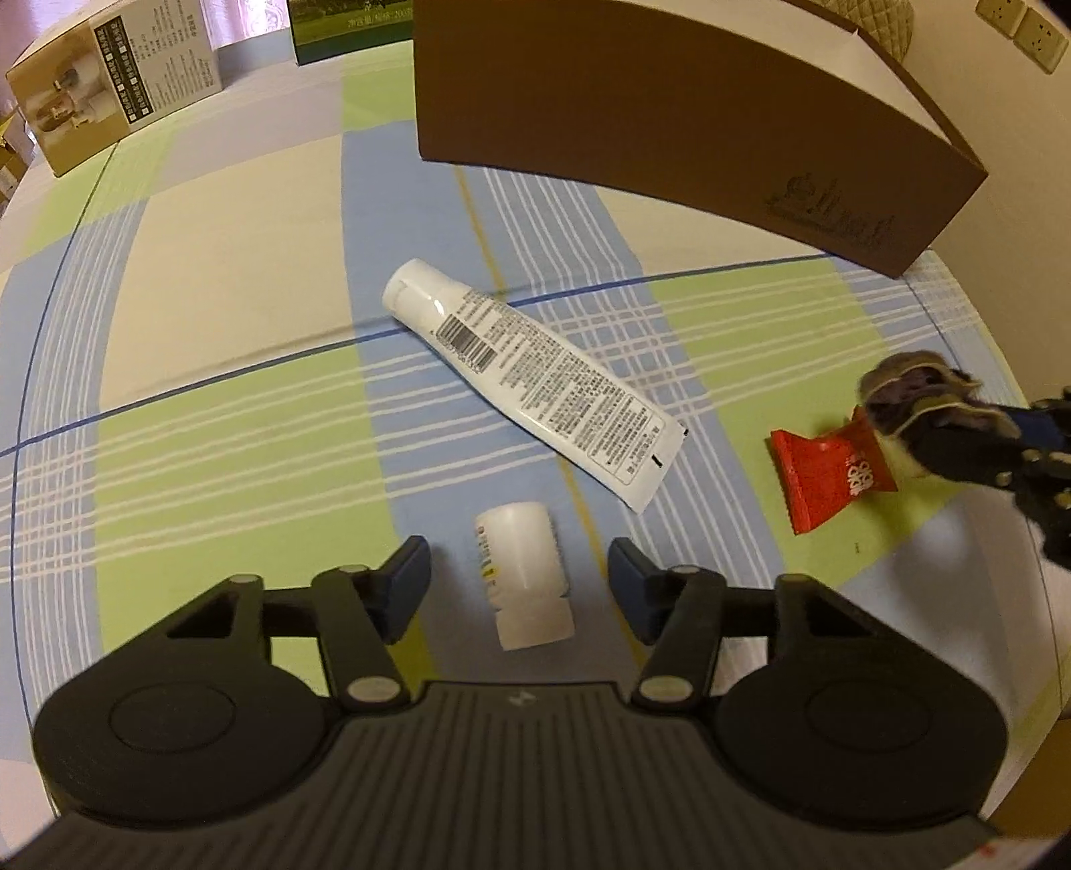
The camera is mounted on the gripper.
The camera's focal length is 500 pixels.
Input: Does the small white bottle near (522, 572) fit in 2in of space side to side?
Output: yes
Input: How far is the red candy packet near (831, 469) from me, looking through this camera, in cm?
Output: 18.6cm
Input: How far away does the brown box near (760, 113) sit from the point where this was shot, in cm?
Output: 19.8cm
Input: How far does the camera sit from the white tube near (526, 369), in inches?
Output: 8.0in
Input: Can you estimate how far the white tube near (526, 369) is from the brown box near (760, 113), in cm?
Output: 18.3cm
